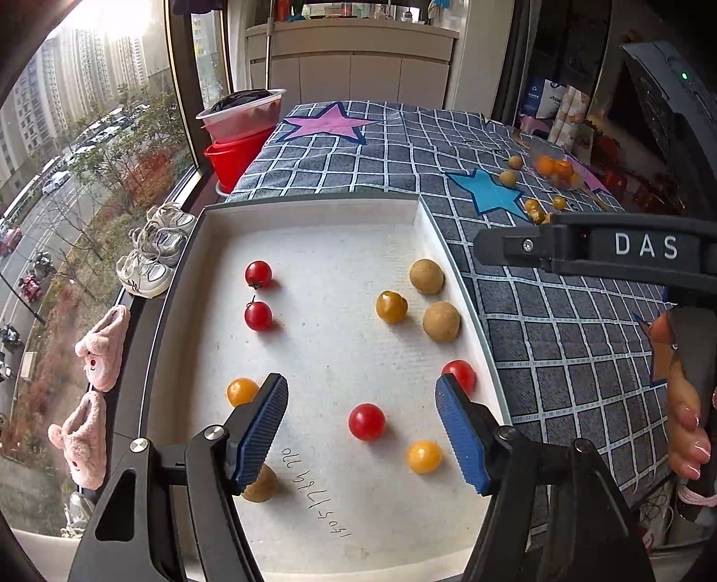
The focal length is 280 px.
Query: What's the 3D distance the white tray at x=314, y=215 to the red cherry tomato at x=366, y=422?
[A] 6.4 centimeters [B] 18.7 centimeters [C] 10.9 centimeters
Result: B
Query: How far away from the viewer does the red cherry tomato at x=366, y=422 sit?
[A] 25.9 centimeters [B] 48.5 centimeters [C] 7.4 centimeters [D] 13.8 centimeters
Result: D
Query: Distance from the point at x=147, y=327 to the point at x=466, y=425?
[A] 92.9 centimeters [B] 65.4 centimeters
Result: A
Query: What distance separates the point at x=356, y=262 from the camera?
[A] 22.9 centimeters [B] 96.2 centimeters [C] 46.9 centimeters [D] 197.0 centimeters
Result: A
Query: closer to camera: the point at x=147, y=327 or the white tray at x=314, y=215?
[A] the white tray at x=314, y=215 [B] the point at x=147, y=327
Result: A
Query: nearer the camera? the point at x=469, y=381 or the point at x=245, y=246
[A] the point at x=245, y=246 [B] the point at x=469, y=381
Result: B
